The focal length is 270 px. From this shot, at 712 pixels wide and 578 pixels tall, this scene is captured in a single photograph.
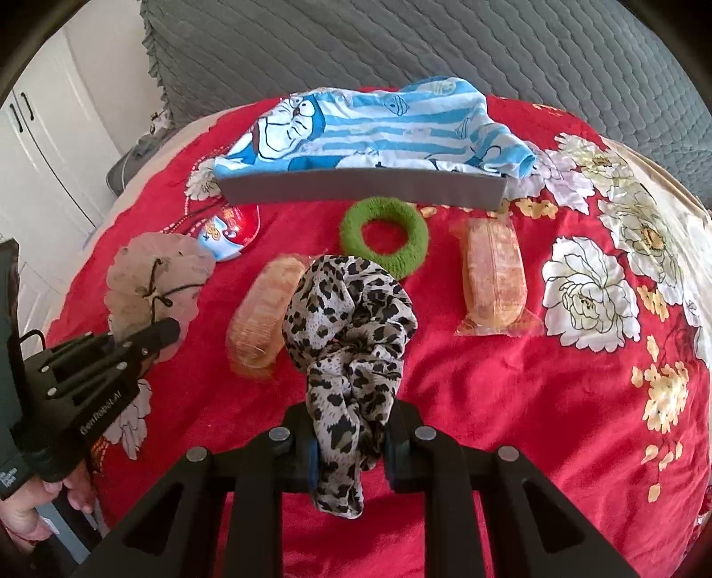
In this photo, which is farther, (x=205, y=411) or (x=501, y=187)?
(x=501, y=187)

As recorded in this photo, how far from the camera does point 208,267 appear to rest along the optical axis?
18.0 cm

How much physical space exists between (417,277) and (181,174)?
15.39 inches

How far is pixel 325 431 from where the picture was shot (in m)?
0.080

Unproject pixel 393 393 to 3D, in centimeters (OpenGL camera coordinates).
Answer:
(1.4, -2.9, -9.2)

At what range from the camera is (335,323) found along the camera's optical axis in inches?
4.56

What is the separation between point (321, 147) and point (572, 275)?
314mm

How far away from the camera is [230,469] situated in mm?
66

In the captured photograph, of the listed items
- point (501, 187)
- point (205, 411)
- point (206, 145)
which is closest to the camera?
point (205, 411)

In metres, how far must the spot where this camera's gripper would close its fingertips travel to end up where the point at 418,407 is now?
0.043

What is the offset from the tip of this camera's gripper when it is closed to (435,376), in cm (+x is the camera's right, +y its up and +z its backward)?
(4.7, -0.2, -2.2)

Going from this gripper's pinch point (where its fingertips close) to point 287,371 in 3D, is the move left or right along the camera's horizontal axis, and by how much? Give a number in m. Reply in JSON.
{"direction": "left", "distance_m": 0.044}

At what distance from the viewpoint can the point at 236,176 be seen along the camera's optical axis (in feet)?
0.786

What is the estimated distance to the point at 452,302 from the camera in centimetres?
17.5

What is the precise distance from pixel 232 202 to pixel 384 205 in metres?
0.184

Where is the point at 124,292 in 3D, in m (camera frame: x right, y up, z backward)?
(-0.151, 0.012, -0.133)

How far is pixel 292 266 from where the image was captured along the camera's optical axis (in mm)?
191

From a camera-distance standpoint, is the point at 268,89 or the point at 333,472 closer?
the point at 333,472

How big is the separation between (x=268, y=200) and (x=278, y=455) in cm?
26.5

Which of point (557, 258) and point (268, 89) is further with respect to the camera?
point (268, 89)

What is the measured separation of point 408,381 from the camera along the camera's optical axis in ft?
0.510

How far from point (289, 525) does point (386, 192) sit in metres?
0.267

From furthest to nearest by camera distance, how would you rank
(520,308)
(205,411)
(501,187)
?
(501,187) → (205,411) → (520,308)

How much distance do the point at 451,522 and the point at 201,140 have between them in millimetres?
599

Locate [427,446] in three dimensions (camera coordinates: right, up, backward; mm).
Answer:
(22, -40, -72)

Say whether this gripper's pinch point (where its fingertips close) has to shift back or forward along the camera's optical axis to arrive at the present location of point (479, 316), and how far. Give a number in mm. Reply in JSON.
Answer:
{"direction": "forward", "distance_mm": 22}

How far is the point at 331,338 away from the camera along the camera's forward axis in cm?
11.4
